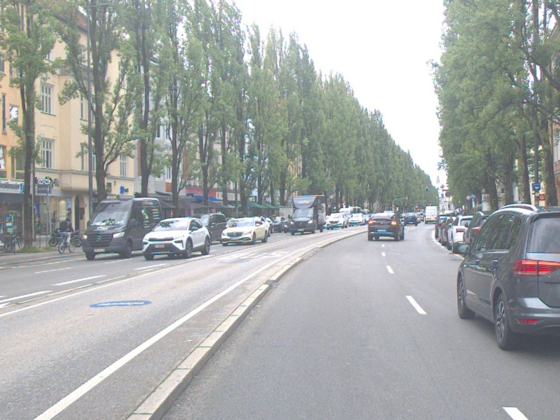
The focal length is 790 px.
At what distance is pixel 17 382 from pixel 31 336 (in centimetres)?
289

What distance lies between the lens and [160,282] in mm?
18409

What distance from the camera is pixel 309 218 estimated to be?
66096 mm

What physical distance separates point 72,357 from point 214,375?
169 centimetres

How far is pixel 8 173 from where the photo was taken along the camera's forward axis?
52860 mm

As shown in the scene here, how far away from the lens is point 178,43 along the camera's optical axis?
6552 centimetres

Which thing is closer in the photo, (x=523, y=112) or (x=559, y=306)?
(x=559, y=306)

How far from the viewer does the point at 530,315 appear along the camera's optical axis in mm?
8154

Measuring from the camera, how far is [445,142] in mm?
74076

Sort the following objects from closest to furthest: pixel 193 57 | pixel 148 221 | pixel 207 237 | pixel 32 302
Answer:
pixel 32 302
pixel 207 237
pixel 148 221
pixel 193 57

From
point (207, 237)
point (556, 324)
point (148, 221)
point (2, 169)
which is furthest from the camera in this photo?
point (2, 169)

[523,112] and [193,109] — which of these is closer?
[523,112]

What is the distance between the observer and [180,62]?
64427 millimetres

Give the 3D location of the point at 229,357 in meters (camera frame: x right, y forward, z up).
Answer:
(-0.54, 8.67, -1.52)

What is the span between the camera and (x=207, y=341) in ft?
29.6

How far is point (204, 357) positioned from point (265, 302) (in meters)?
5.71

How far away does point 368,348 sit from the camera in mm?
9092

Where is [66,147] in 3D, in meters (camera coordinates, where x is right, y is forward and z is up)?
(-15.65, 59.53, 4.35)

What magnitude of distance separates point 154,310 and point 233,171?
62026 millimetres

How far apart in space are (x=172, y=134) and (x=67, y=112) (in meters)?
21.6

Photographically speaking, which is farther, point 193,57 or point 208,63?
point 208,63

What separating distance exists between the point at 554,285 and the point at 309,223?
57.8 metres

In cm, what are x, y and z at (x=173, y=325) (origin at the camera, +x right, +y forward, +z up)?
(-141, 1063, -145)
